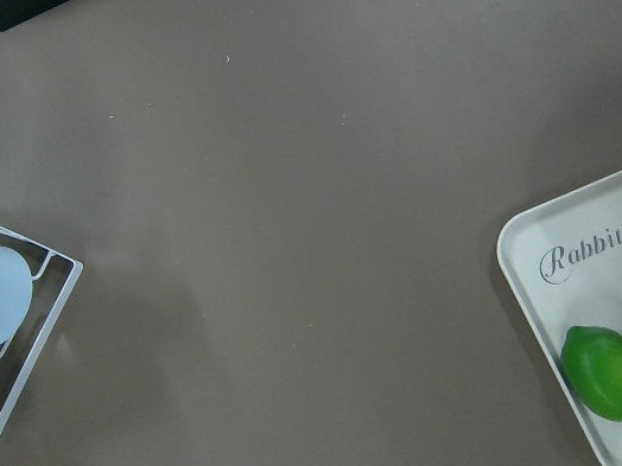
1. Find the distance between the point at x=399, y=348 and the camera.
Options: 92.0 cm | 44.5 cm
44.5 cm
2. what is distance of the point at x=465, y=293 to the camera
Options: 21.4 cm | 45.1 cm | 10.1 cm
45.1 cm
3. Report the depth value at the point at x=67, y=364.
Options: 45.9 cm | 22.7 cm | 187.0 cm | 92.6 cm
45.9 cm
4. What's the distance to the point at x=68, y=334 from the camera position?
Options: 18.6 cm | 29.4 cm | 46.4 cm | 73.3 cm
46.4 cm
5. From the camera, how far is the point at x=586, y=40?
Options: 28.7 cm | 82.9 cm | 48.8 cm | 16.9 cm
48.8 cm
